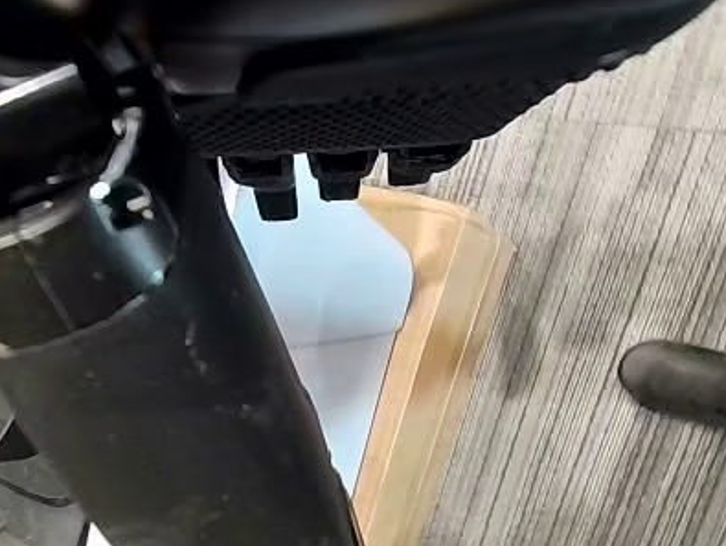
<question>is point 234,421 nearer to camera compared to point 552,302
a. No b. Yes</question>
<answer>b</answer>
<question>From this vantage point, how far off is point 581,442?
a. 183mm b. 269mm c. 582mm d. 396mm</question>
<answer>c</answer>
<question>Please report the distance between the lens and point 228,357.
a. 65mm b. 34mm c. 18mm</question>
<answer>a</answer>
<question>What's the depth of point 309,107 in this frame?
a. 161mm b. 101mm c. 256mm d. 64mm</question>
<answer>d</answer>
<question>Report the point-to-point distance between point 675,204 and point 309,107.
a. 615mm b. 342mm</question>
<answer>a</answer>
<question>Point 524,489 is how far from the camera?
a. 593mm b. 1162mm</question>
<answer>a</answer>
